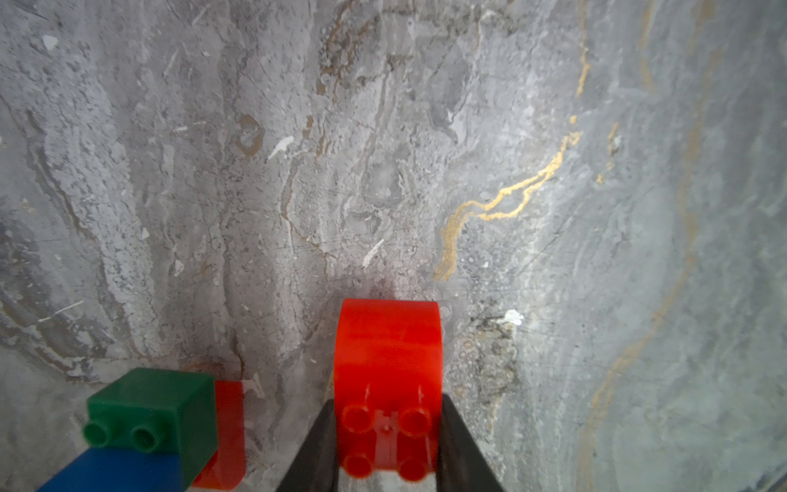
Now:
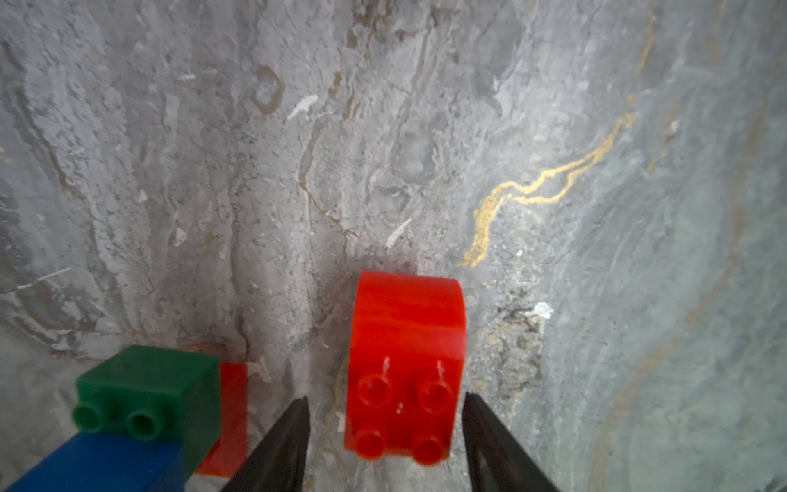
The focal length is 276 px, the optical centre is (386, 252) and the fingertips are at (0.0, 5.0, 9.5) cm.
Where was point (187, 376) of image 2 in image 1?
[183, 392]
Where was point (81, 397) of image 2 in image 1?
[90, 416]
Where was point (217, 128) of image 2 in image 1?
[207, 171]
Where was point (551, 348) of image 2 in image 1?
[525, 353]
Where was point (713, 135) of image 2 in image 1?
[655, 146]
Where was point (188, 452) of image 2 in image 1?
[185, 463]
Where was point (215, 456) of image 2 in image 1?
[213, 469]
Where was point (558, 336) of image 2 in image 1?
[531, 341]
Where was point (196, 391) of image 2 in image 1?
[193, 408]
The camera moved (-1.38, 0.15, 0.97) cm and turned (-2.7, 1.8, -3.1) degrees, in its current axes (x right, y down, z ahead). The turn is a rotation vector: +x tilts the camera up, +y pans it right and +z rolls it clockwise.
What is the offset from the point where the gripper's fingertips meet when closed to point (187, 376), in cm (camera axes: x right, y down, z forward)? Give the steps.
In image 1: (183, 392)
Lens distortion: small
With the camera's turn undone = (183, 392) rotated by (2.7, -1.8, 3.1) degrees = (167, 368)
Disparity in x = 167 - 187 = -20 px
Pixels from centre = 167 - 386 = -219 px
Depth = (focal length × move right - pixels from centre × move ahead) / disparity = (276 × (-1.38) - (-219) × 0.97) / (-20) = (-380.88 - (-212.43)) / (-20) = -168.45 / (-20) = 8.4 cm
Right of the camera ≈ -6.1 cm
Down from the camera ≈ 3.6 cm
From the fingertips = (right, down, depth) - fingertips = (-6.1, 3.6, 8.4) - (0.0, 5.0, 9.5) = (-6.1, -1.4, -1.1) cm
Is that point where the fingertips would close? no
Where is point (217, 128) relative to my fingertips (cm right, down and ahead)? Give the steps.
In image 1: (207, 171)
Lens distortion: small
With the camera's turn undone = (207, 171) rotated by (2.7, -1.8, 3.1) degrees = (197, 145)
Disparity in x = 197 - 217 = -20 px
Pixels from centre = 197 - 386 = -189 px
Depth = (focal length × move right - pixels from centre × move ahead) / disparity = (276 × (-1.38) - (-189) × 0.97) / (-20) = (-380.88 - (-183.33)) / (-20) = -197.55 / (-20) = 9.9 cm
Right of the camera ≈ -6.1 cm
Down from the camera ≈ -4.2 cm
From the fingertips = (right, down, depth) - fingertips = (-6.1, -4.2, 9.9) - (0.0, 5.0, 9.5) = (-6.1, -9.2, 0.4) cm
Is that point where the fingertips would close? no
